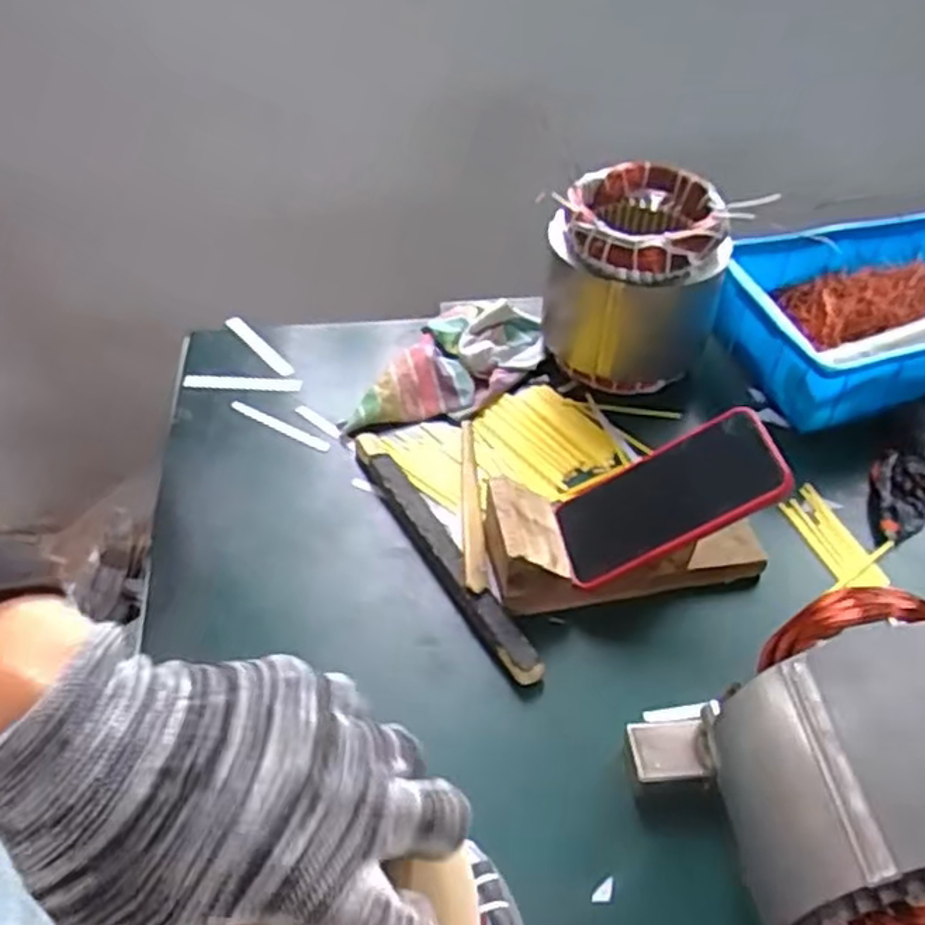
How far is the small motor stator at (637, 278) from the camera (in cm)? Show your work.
Edges: (636, 161), (636, 394)
Actual span ~ 21.5 cm
Span in the image = 394 - 161 = 233 px
Focal length ~ 860 px
Depth = focal length * actual span / span in the image = 860 * 21.5 / 233 = 79.4 cm
